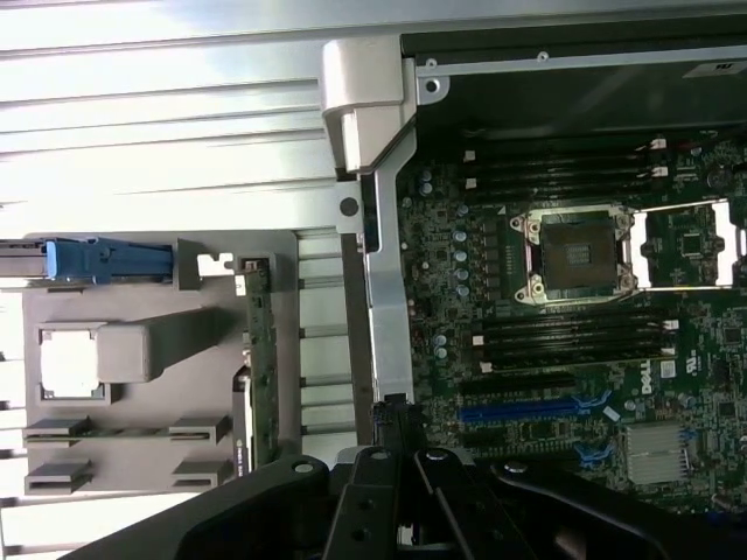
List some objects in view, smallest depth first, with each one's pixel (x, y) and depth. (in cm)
1. green motherboard: [578, 305]; 35.2 cm
2. silver heat sink: [655, 453]; 35.4 cm
3. gray foam tray: [200, 385]; 36.5 cm

